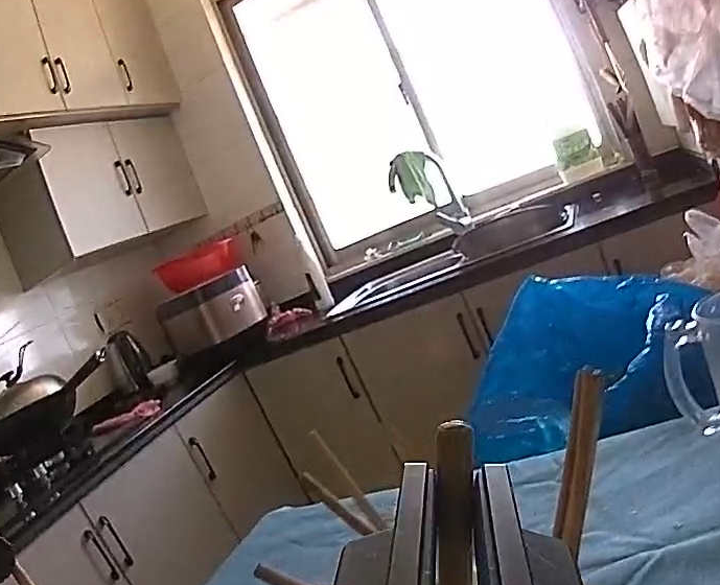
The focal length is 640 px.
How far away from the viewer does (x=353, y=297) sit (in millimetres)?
2041

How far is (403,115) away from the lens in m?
2.228

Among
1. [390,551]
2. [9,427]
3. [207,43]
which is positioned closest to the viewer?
[390,551]

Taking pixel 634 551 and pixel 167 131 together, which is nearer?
pixel 634 551

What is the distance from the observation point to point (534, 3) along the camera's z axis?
1.944m

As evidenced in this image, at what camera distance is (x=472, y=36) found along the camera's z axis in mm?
2054

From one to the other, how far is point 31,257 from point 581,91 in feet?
6.086

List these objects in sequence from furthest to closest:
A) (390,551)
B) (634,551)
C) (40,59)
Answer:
(40,59) → (634,551) → (390,551)

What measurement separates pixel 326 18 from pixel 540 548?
7.836 feet

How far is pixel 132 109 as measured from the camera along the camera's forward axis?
7.003 ft

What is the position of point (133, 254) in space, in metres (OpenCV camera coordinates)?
(-0.890, -0.151, 2.401)

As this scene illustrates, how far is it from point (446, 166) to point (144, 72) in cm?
118.4

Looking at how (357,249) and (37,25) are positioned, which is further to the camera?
(357,249)

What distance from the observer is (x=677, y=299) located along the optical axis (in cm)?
78.7

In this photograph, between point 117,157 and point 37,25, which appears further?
point 117,157

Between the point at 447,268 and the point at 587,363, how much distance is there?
0.857 meters

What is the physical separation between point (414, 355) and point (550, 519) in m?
1.169

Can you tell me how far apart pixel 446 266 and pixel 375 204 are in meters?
0.699

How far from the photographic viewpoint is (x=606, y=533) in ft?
1.598

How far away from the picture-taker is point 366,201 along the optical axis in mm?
2367

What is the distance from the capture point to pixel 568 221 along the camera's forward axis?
1.591 m

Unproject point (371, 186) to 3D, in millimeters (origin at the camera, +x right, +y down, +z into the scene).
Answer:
(38, -389, 2343)

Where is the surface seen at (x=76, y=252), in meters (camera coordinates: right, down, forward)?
(-0.854, -0.124, 1.794)
